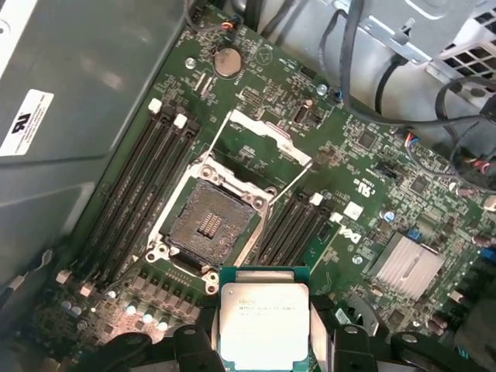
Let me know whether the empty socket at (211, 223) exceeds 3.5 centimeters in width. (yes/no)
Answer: yes
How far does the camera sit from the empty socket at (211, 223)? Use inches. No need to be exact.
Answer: 10
